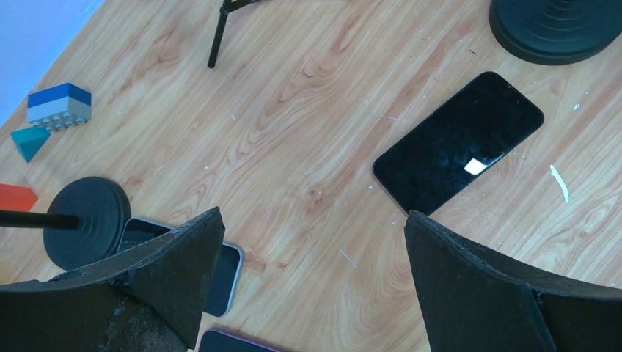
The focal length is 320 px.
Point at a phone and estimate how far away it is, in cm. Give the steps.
Location: (488, 117)
Opposite edges: (392, 196), (519, 92)
Apparent span = √((519 − 392)² + (196 − 92)²) = 164 px
True span ≈ 14.8 cm
Distance from the camera = focal length × true span / apparent span = 320 × 14.8 / 164 = 28.9 cm
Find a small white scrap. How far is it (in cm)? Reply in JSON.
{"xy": [554, 170], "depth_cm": 27.3}
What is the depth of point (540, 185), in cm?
27.4
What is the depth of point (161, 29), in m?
0.414
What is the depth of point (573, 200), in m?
0.265
